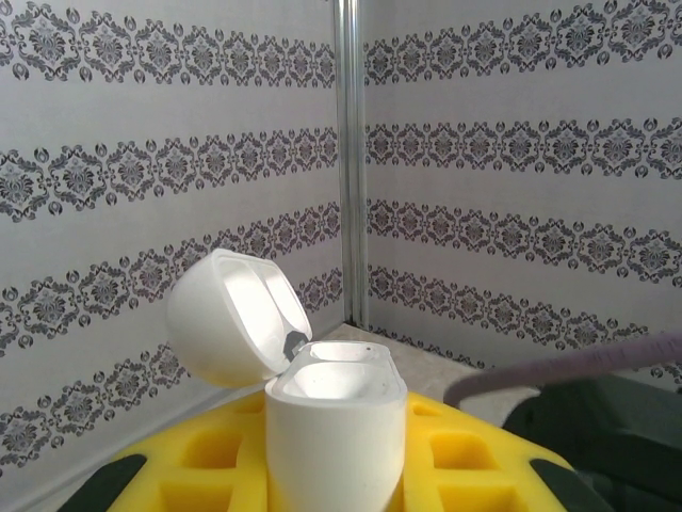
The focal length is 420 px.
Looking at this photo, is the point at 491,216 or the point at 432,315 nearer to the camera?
the point at 491,216

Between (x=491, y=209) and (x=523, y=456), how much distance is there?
2.077ft

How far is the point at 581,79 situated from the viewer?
0.528m

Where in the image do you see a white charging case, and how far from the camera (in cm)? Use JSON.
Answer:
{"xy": [336, 426], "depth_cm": 5.6}

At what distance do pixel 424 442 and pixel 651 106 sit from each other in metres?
0.594

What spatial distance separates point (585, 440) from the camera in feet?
0.419

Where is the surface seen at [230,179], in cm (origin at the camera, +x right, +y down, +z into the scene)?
(-15.0, -11.6, 61.0)

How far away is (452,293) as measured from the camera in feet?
2.416

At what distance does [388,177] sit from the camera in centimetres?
75.6

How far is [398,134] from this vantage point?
0.720 m

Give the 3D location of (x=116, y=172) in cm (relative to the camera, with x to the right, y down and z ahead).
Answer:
(-25.5, -10.2, 48.9)

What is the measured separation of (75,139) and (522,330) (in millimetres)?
669

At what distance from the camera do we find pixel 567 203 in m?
0.577

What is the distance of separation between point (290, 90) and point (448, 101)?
0.248 meters

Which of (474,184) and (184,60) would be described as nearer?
(184,60)

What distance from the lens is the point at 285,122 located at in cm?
66.9

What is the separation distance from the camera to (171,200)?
546 mm

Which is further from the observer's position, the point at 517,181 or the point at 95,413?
the point at 517,181
